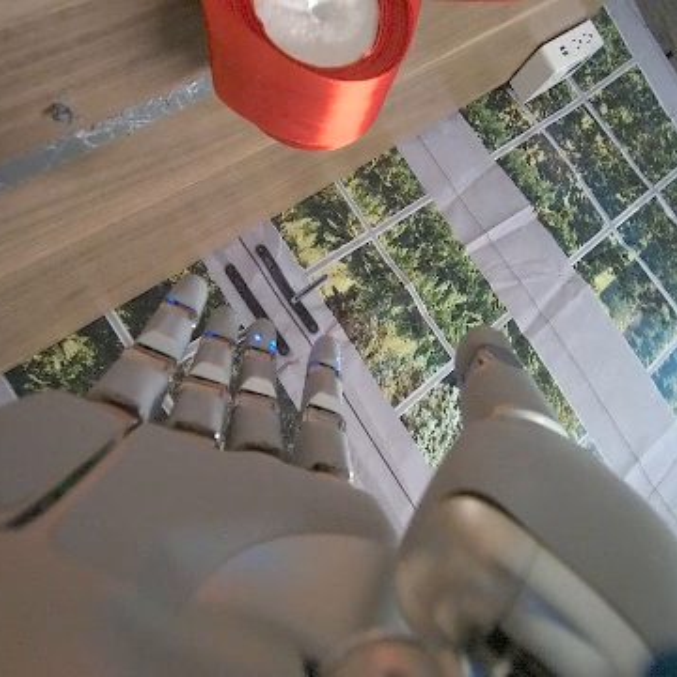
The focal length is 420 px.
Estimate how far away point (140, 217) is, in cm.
33.6
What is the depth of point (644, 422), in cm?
63.5
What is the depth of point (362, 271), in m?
0.559
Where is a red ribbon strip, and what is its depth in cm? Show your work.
Position in the image: (311, 104)
Edge pixels: (213, 75), (393, 75)
Size in pixels = 393 - 213 = 180 px
True size ~ 8.3 cm
Distance from the camera = focal length * true size / size in pixels = 420 * 8.3 / 180 = 19.4 cm
